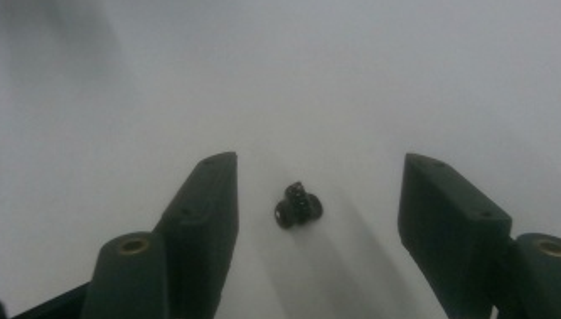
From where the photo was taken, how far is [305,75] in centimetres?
18.4

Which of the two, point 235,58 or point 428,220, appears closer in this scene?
point 428,220

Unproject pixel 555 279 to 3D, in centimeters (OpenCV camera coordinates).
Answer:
(4.2, 1.8, 5.5)

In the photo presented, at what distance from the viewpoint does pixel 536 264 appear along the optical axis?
0.059 meters

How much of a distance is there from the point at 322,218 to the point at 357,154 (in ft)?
0.112

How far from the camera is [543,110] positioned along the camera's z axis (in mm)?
167

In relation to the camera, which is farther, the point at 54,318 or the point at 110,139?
the point at 110,139

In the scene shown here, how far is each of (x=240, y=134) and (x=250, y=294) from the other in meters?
0.070

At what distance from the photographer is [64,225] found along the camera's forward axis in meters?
0.141

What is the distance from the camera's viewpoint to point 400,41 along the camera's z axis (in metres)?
0.197

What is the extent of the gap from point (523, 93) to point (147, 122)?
0.179 meters

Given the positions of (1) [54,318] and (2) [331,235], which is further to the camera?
(2) [331,235]

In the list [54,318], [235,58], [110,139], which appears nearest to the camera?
[54,318]

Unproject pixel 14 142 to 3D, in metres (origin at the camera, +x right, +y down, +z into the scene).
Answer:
(-0.119, -0.008, 0.164)

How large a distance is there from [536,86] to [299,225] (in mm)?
138

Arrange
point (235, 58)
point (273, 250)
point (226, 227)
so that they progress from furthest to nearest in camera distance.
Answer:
point (235, 58), point (273, 250), point (226, 227)

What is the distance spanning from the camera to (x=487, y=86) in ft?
0.579

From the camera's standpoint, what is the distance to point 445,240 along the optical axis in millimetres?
76

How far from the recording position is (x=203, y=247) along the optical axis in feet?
0.236

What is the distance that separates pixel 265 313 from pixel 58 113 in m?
0.134

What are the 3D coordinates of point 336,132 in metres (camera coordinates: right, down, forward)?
(0.025, -0.012, 0.163)

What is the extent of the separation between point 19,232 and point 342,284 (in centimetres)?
12.3

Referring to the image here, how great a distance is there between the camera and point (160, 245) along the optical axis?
0.068 meters
